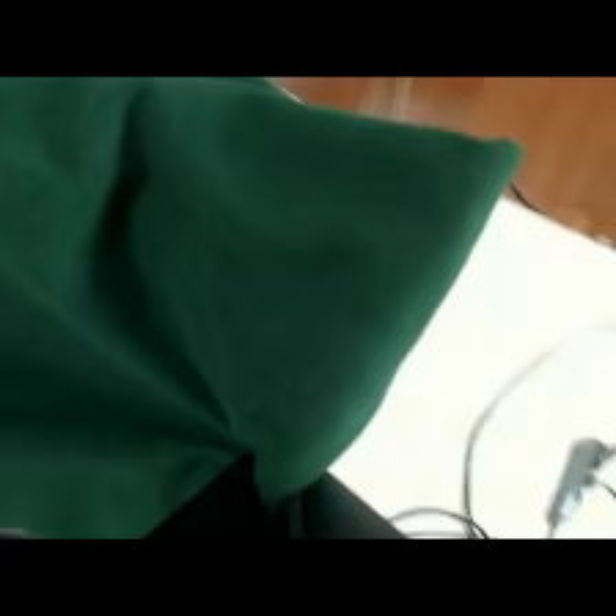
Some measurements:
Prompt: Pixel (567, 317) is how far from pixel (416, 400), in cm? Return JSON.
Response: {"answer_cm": 19.2}

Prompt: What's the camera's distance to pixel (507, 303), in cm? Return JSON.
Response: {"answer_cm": 57.9}

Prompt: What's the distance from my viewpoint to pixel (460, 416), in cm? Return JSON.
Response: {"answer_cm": 58.8}

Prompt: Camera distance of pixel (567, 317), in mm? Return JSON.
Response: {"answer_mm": 623}

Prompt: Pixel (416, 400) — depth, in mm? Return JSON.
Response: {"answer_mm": 559}

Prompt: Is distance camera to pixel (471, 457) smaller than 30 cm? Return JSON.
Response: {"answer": false}

